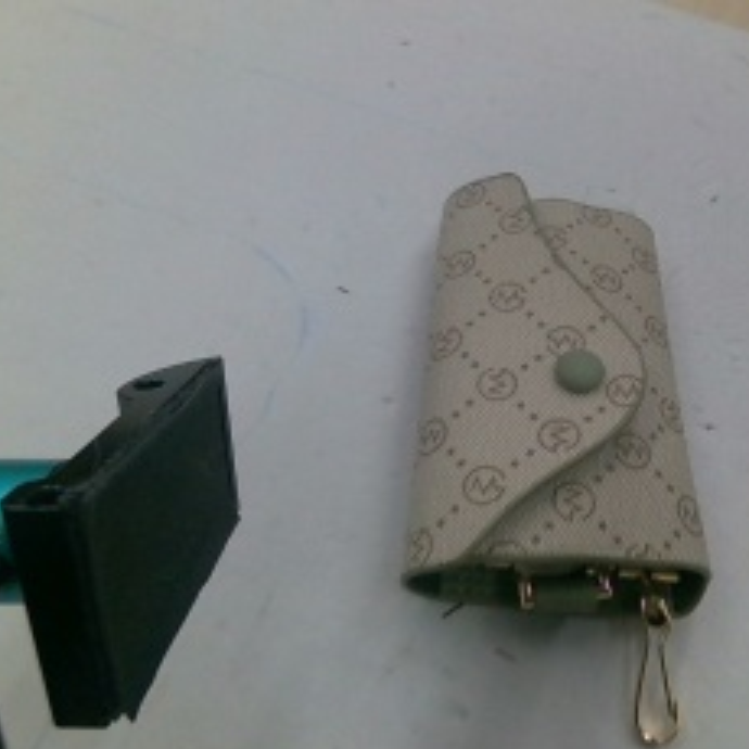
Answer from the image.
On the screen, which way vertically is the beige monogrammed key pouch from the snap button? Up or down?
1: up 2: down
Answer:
2
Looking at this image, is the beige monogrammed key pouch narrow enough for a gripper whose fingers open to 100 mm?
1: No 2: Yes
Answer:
2
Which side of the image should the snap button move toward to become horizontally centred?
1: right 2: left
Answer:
2
